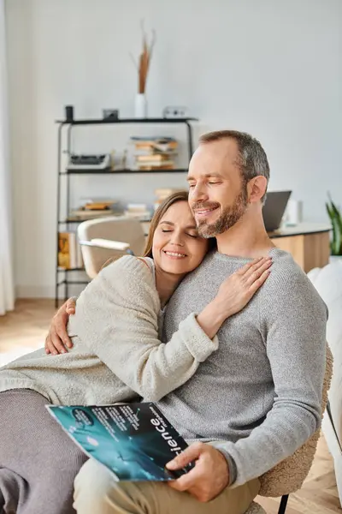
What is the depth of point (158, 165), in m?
6.090
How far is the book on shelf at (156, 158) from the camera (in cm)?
607.0
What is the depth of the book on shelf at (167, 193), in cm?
615.2
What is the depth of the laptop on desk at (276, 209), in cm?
465.6
